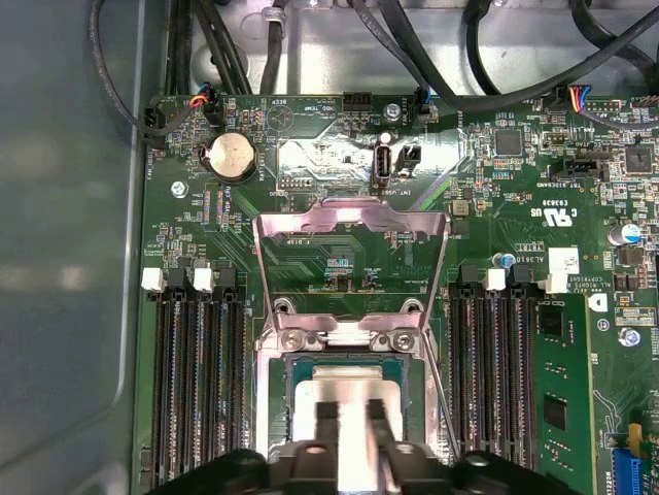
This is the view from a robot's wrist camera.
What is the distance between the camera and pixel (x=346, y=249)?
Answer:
17.8 centimetres
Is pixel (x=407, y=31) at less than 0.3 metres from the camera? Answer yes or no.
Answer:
yes
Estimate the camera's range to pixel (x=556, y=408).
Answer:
15.3 centimetres
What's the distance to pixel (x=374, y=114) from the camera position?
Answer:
18.4 centimetres
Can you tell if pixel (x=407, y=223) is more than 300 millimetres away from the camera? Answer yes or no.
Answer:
no
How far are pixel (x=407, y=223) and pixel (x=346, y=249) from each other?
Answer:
2.8 centimetres
